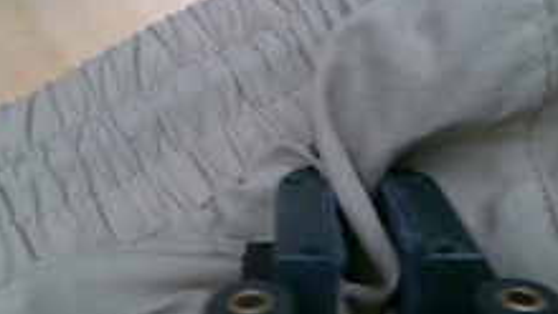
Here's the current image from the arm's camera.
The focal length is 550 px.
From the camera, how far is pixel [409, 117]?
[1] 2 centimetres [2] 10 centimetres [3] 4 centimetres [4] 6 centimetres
2
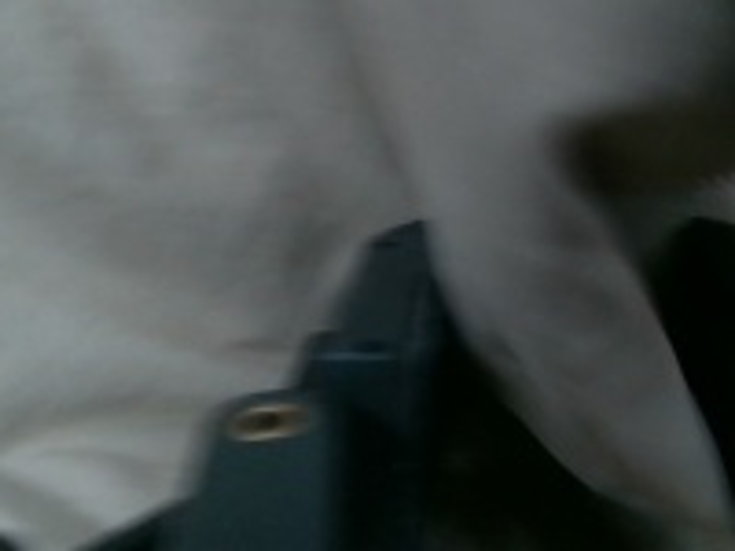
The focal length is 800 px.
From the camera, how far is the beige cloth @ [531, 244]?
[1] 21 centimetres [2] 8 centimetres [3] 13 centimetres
2
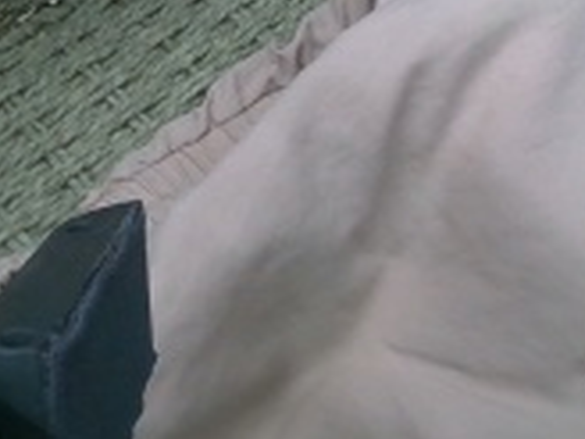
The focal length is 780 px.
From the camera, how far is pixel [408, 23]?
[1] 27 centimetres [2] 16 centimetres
2
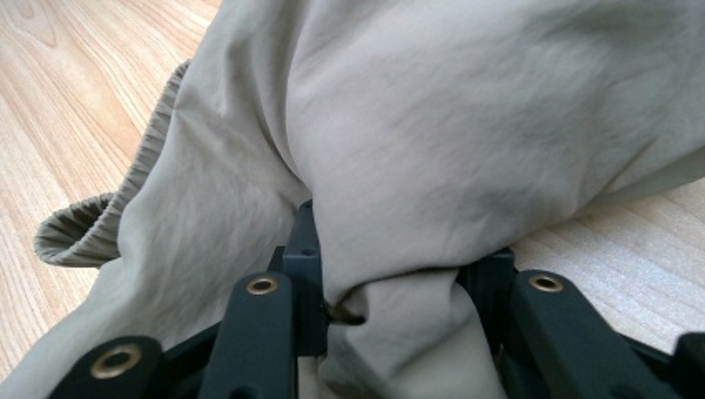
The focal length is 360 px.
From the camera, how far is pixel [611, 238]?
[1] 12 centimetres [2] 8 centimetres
1
